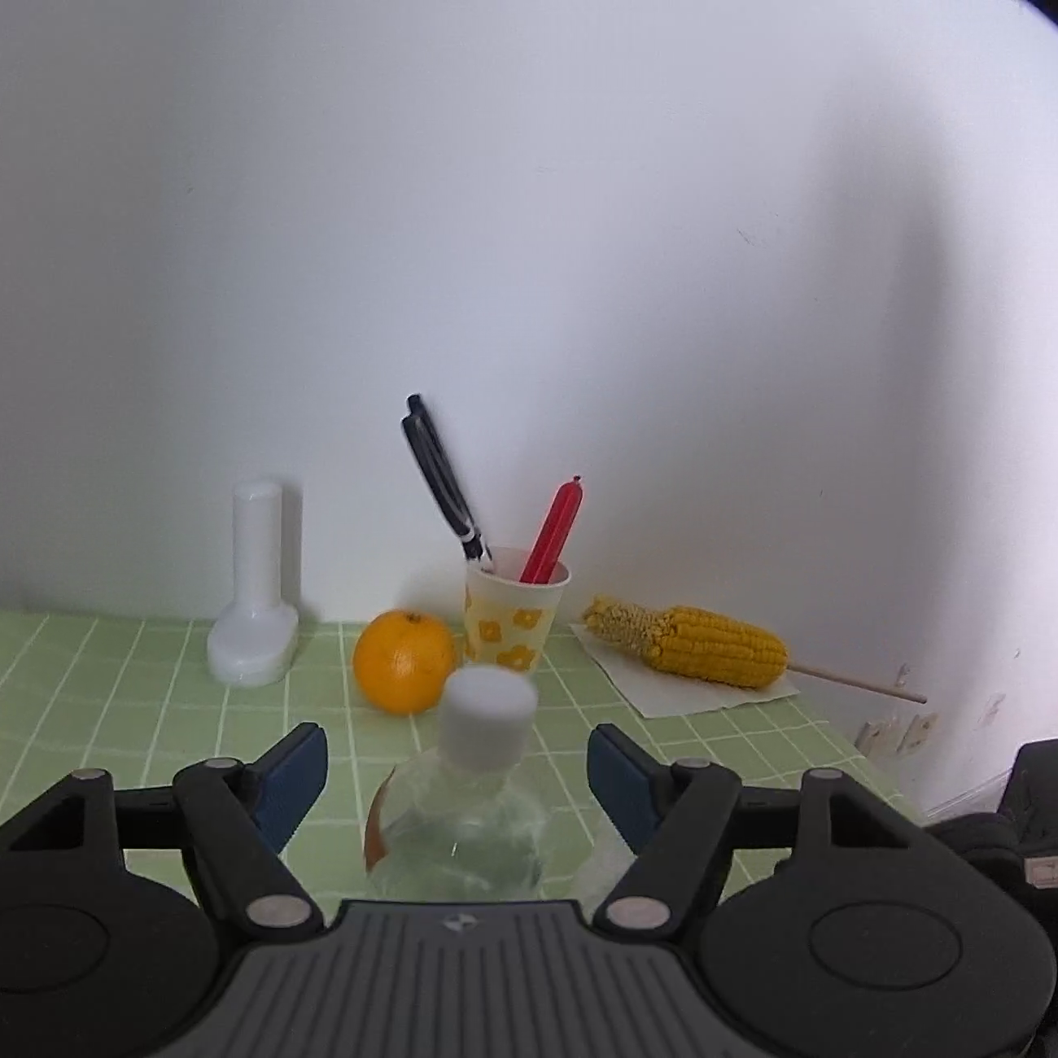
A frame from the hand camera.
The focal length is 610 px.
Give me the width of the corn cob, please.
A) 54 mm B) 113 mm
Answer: A)
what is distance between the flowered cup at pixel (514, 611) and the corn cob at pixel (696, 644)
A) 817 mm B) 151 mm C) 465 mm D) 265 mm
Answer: B)
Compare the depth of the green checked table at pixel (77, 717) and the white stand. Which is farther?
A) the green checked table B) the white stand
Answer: B)
